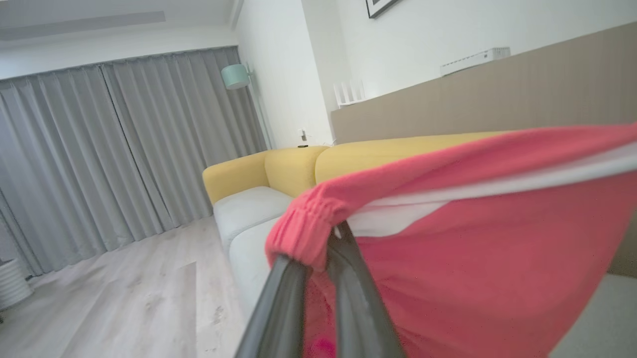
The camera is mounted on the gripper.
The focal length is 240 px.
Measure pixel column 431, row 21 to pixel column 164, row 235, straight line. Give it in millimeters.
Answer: 3156mm.
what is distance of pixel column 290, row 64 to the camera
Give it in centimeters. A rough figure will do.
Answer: 196cm.
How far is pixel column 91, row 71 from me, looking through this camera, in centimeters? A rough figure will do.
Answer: 248cm.
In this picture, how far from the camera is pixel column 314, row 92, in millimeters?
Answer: 1769mm.
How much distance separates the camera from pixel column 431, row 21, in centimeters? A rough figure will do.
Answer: 112cm.
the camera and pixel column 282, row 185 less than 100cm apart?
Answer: No.
